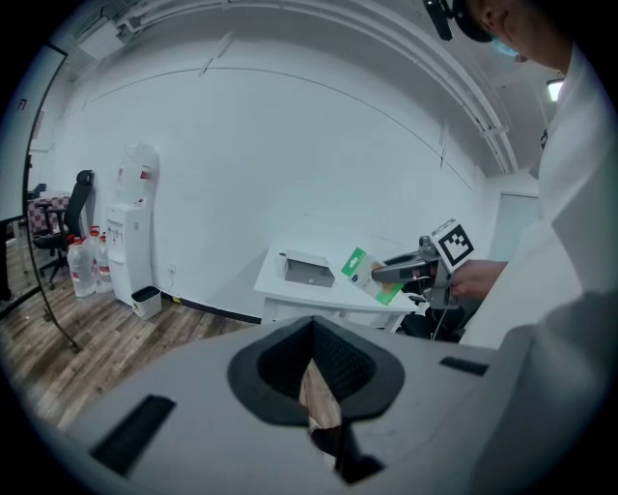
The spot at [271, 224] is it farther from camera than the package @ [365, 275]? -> yes
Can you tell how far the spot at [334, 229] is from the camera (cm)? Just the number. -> 110.6
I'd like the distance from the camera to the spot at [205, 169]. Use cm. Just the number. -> 84.4
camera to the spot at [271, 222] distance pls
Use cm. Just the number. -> 101.9
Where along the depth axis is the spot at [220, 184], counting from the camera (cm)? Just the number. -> 89.3
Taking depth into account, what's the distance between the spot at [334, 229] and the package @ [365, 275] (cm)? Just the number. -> 83.8
